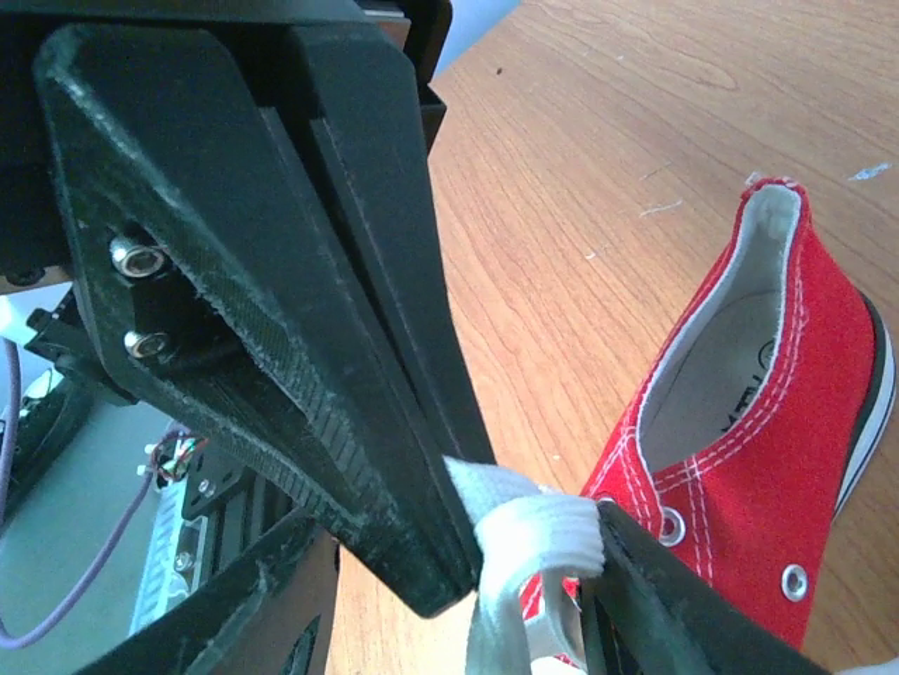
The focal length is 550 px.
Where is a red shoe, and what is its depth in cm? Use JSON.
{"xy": [740, 446], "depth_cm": 13.9}
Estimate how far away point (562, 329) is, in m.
0.28
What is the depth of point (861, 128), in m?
0.23
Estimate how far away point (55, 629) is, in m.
0.44
